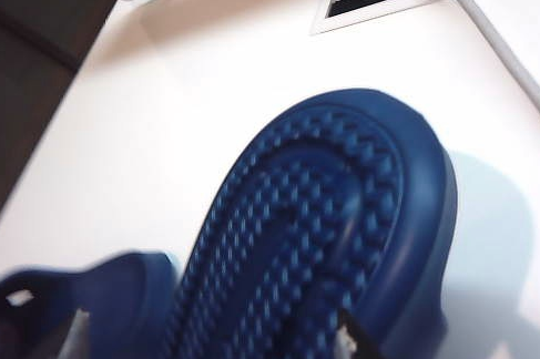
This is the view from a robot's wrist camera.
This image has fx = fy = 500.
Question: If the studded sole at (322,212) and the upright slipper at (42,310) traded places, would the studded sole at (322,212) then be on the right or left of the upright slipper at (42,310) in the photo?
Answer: left

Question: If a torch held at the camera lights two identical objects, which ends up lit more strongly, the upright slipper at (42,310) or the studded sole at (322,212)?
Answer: the studded sole

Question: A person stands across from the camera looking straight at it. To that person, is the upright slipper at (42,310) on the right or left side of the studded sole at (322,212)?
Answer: right

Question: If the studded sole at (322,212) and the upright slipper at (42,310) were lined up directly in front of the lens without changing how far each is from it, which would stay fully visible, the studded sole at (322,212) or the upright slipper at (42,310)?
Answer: the studded sole

